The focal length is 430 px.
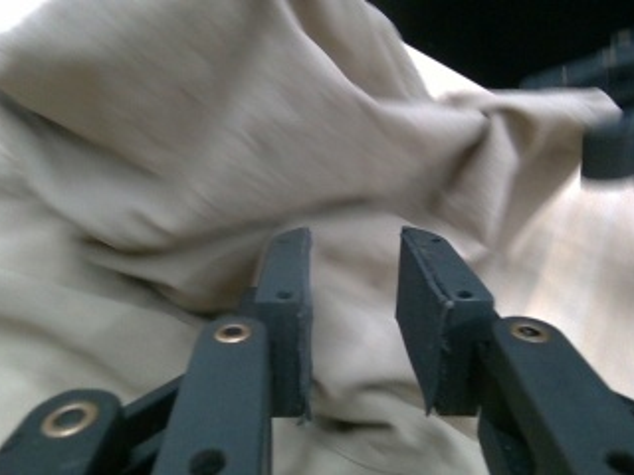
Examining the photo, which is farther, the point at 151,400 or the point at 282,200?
the point at 282,200

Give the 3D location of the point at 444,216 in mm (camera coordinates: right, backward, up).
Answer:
(53, -178, 9)

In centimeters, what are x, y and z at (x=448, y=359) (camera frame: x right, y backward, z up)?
(2.4, -7.8, -2.2)

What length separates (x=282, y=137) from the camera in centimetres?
13.7

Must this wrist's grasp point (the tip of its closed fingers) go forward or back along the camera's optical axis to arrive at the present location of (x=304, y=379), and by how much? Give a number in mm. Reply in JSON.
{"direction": "back", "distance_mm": 35}

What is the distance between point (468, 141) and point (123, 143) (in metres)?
0.121

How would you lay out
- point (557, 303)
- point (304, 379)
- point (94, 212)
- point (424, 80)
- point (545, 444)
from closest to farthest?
point (545, 444)
point (304, 379)
point (94, 212)
point (557, 303)
point (424, 80)

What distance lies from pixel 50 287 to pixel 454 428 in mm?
154

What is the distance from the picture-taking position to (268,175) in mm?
140

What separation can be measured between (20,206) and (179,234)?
9.6 centimetres

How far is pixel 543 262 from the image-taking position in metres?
0.255

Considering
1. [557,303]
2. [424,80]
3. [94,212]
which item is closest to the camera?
[94,212]

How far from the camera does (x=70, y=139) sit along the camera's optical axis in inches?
5.13

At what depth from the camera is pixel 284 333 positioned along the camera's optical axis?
76 millimetres

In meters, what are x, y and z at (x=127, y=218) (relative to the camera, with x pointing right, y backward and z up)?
(-0.056, -0.127, 0.006)

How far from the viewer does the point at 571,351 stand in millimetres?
65

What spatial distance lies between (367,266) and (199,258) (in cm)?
6.1

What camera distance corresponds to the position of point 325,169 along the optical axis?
0.481ft

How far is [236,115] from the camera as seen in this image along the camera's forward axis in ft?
0.437

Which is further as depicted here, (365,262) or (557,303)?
(557,303)

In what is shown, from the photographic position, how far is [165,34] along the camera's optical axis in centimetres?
9.6

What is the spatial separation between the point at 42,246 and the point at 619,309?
0.959ft

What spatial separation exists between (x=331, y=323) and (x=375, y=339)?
0.72 inches

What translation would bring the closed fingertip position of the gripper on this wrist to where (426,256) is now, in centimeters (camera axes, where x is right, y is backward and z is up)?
(1.5, 2.2, 0.4)

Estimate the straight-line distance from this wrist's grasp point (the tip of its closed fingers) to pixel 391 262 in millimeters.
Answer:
55

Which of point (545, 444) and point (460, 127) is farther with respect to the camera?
point (460, 127)

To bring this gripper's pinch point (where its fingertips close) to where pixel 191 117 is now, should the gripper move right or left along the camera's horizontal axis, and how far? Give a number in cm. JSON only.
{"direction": "left", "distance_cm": 4.4}
